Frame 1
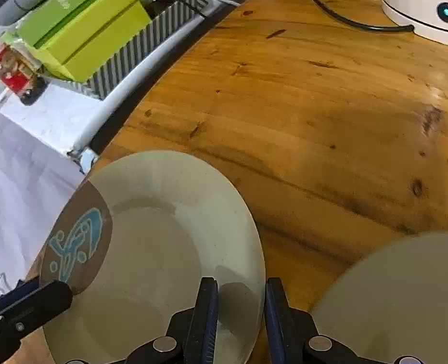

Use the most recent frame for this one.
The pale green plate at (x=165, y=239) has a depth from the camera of 0.155m.
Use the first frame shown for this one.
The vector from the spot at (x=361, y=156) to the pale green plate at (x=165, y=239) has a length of 0.132m.
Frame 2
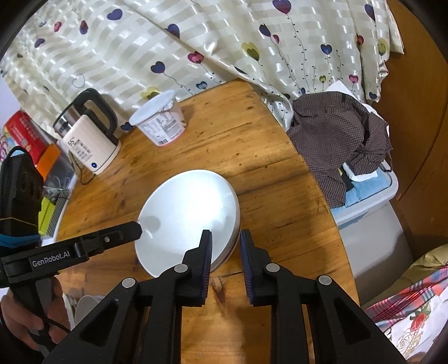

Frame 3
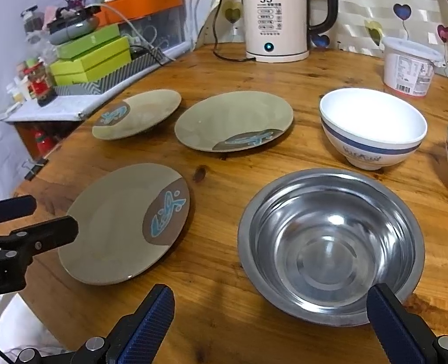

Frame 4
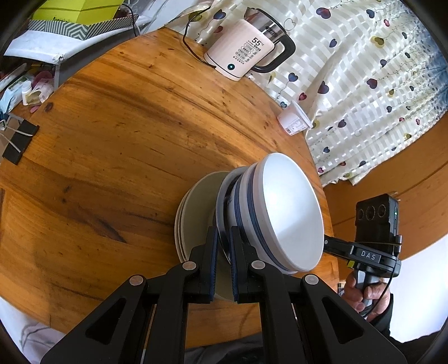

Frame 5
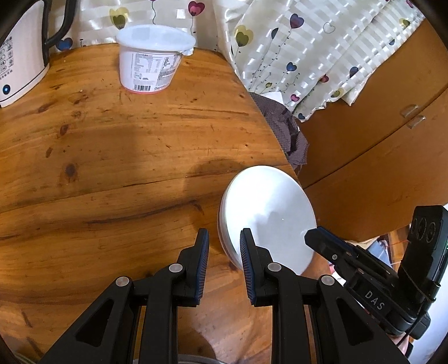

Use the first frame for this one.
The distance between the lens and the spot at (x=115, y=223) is 0.172m.
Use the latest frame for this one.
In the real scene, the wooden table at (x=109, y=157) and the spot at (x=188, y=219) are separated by 0.114m, point to point.
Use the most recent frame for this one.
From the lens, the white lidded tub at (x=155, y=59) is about 0.173m away.
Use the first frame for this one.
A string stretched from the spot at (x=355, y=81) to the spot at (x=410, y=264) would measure 0.154m.
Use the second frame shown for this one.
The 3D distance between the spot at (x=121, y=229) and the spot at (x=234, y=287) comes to 0.124m.
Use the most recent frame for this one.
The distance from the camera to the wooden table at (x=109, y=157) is 0.166m.
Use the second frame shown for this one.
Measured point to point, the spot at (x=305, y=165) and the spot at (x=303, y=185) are 0.031m apart.
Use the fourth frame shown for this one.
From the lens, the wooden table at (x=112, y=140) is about 0.156m away.
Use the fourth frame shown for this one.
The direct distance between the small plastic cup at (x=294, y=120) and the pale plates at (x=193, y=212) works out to 0.500m.
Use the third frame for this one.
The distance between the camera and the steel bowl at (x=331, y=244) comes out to 0.197m.
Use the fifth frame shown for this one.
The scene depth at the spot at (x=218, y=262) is 0.172m.
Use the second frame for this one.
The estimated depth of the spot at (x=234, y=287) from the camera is 0.154m.
